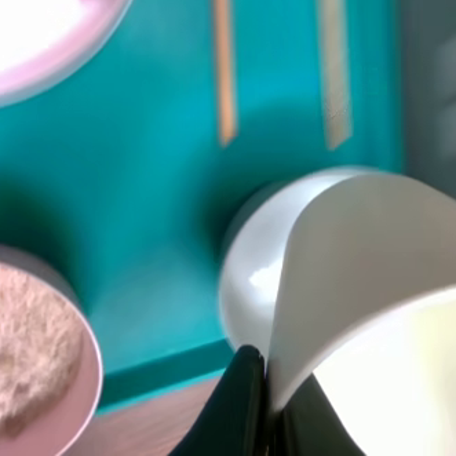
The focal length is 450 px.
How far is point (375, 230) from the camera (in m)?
0.099
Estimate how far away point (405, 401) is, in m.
0.128
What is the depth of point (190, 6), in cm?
21.9
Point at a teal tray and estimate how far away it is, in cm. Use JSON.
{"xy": [86, 175], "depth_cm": 22.6}
